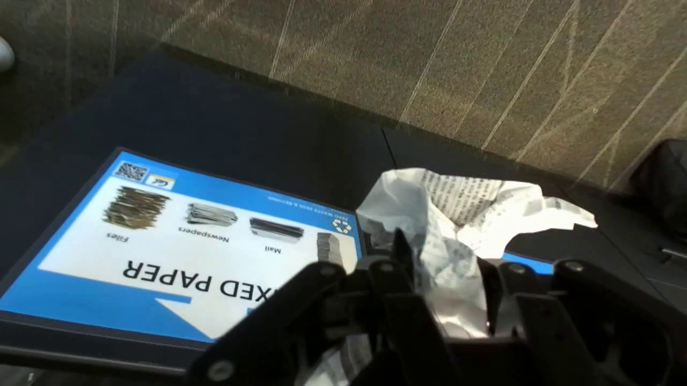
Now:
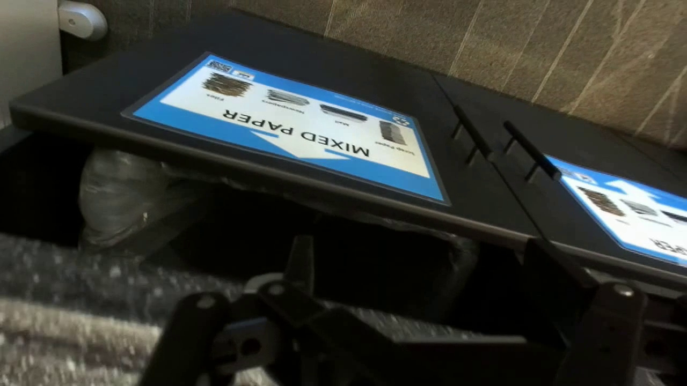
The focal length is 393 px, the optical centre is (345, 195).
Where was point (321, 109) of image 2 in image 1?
[250, 228]
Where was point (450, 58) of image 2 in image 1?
[402, 105]
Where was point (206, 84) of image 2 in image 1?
[108, 214]
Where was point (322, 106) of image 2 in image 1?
[252, 221]
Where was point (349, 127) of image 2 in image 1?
[280, 255]
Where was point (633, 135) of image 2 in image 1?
[574, 182]
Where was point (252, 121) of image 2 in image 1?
[160, 276]
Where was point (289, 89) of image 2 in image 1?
[216, 196]
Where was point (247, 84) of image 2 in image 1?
[163, 200]
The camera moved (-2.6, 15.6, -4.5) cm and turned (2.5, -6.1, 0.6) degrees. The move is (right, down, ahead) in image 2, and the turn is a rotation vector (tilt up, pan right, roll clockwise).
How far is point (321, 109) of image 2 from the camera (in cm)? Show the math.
Same point in image 1: (250, 228)
Lens distortion: small
Without the rotation = (250, 228) rotated by (-2.5, 6.1, -0.6) degrees = (293, 245)
Disparity in y = 245 - 109 = 136 px
Pixels from centre = 245 - 195 = 50 px
Depth = (focal length * move down - pixels from centre * move ahead) / disparity = (393 * 15.6 - 50 * (-4.5)) / 136 = (6130.8 - (-225)) / 136 = 6355.8 / 136 = 46.7 cm
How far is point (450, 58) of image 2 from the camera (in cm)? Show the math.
Same point in image 1: (402, 105)
Lens distortion: small
Without the rotation = (402, 105) rotated by (-2.5, 6.1, -0.6) degrees = (444, 120)
Disparity in y = 120 - 58 = 62 px
Pixels from centre = 120 - 195 = -75 px
Depth = (focal length * move down - pixels from centre * move ahead) / disparity = (393 * 15.6 - (-75) * (-4.5)) / 62 = (6130.8 - 337.5) / 62 = 5793.3 / 62 = 93.4 cm
